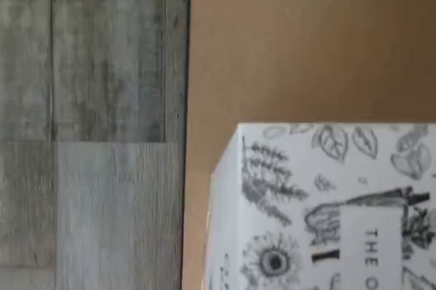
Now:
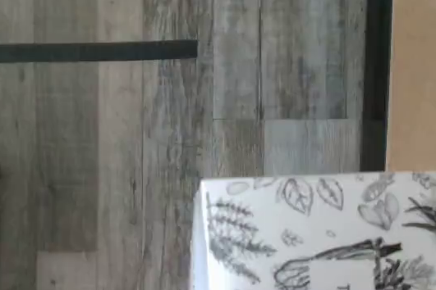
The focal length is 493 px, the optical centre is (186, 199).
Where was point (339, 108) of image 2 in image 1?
[156, 128]
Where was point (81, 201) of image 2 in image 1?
out of view
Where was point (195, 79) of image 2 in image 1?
out of view
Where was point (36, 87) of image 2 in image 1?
out of view
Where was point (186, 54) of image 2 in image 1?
out of view
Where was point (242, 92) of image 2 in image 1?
[27, 105]
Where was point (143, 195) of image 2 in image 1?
out of view
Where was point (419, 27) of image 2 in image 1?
[224, 13]
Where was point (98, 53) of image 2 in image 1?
out of view
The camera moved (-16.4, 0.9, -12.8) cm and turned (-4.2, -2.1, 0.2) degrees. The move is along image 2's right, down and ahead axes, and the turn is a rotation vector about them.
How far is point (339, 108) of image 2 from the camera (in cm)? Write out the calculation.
Match in image 1: (156, 128)
Lens distortion: small
Without the rotation = (156, 128) rotated by (4.2, 2.1, -0.2) degrees = (174, 91)
Shift in x = 174 - 339 = -165 px
Pixels from centre = 174 - 186 = -12 px
Depth = (focal length * move right - pixels from centre * move ahead) / shift = (493 * (-16.4) - (-12) * (-12.8)) / (-165) = (-8085.2 - 153.6) / (-165) = -8238.8 / (-165) = 49.9 cm
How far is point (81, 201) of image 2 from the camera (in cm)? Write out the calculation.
Match in image 1: out of view, so can't triangulate
Estimated depth: about 51.7 cm
